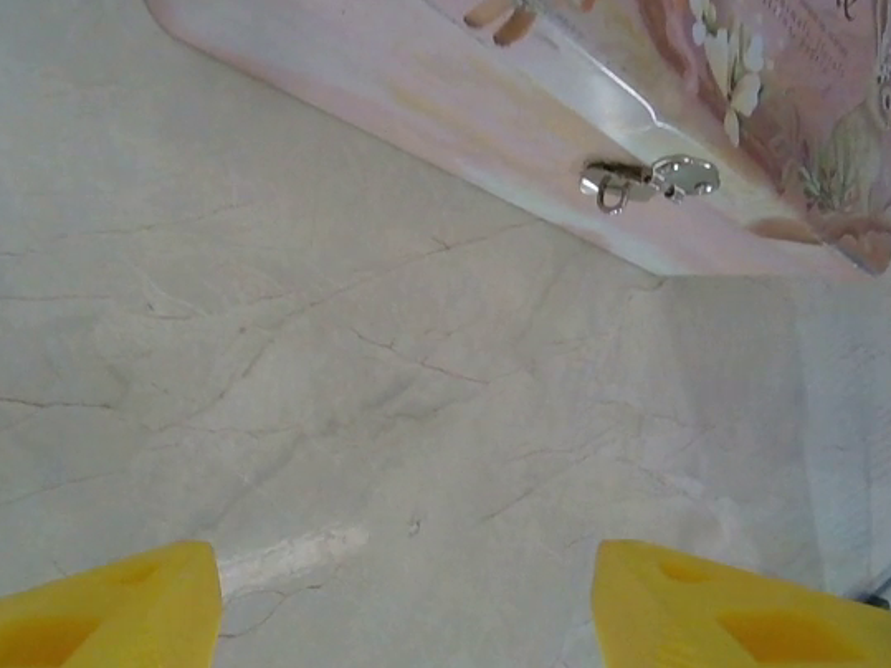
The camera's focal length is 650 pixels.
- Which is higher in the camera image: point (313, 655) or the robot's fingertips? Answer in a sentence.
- The robot's fingertips are higher in the camera image.
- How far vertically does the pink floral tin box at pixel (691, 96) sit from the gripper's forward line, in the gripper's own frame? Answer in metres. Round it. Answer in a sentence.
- The pink floral tin box is 0.06 metres up.
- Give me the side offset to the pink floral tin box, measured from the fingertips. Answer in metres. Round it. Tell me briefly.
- Around 0.07 metres to the right.
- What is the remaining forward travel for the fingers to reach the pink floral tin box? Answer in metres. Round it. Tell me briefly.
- 0.09 metres from the fingertips.
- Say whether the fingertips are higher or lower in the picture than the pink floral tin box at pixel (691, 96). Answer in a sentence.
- In the picture, the fingertips appear lower than the pink floral tin box at pixel (691, 96).
